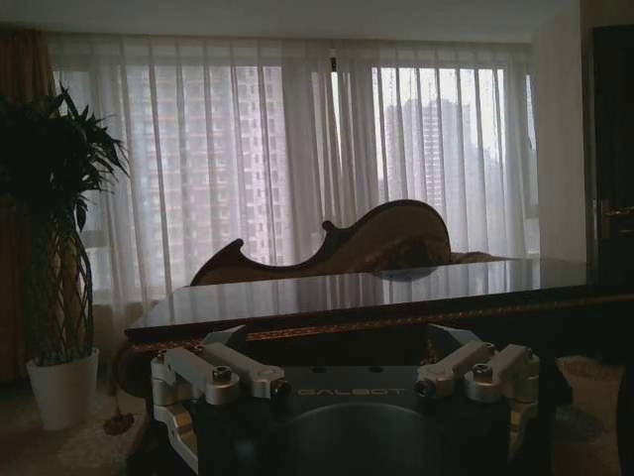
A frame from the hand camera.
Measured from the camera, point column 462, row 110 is 319cm away.
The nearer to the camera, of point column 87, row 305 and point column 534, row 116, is point column 87, row 305.
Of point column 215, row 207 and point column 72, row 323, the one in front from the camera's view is point column 72, row 323.
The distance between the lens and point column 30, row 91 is 247cm.
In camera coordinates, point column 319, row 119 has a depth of 297cm.
